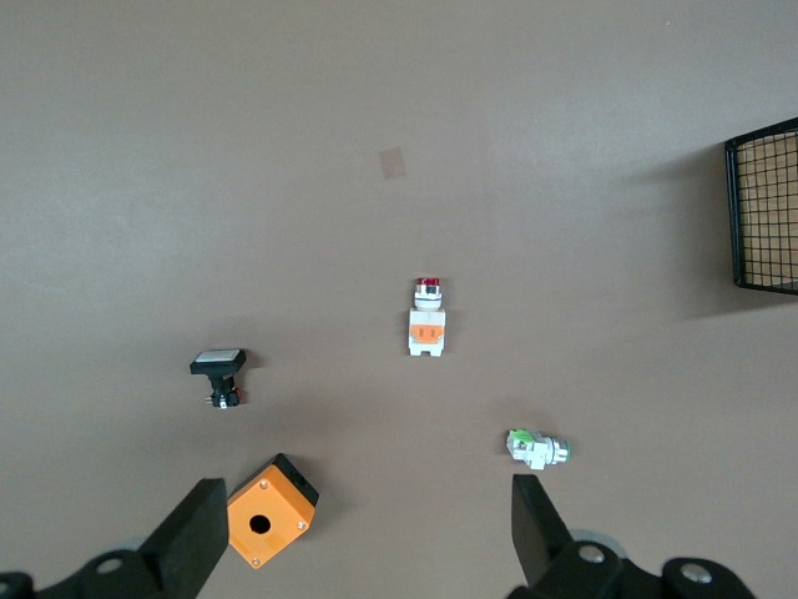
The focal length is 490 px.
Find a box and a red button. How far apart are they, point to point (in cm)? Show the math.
Box: at (272, 511), depth ≈ 49.6 cm
Red button: at (428, 318), depth ≈ 50.8 cm
Difference in the image plane ≈ 25.5 cm
Depth difference = 50.8 − 49.6 = 1.2 cm
Total distance = √(difference in the image plane² + depth difference²) = √(25.5² + 1.2²) = 25.5 cm
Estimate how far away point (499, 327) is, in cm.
53.2
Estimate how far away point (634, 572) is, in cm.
10.4
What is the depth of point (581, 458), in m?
0.554
